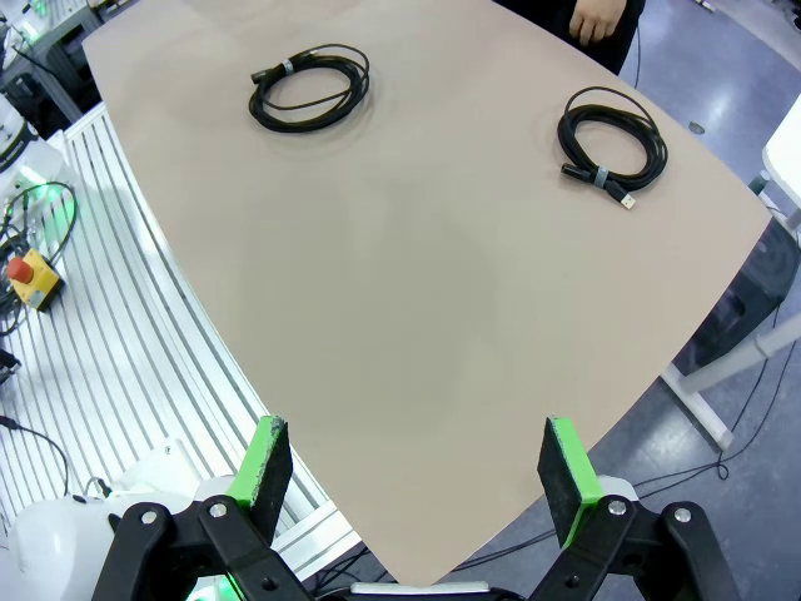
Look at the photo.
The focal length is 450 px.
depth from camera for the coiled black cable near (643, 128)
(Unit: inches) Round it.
18 in.

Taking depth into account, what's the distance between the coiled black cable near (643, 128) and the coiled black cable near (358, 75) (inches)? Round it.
14 in.

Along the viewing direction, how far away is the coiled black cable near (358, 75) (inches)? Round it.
21 in.

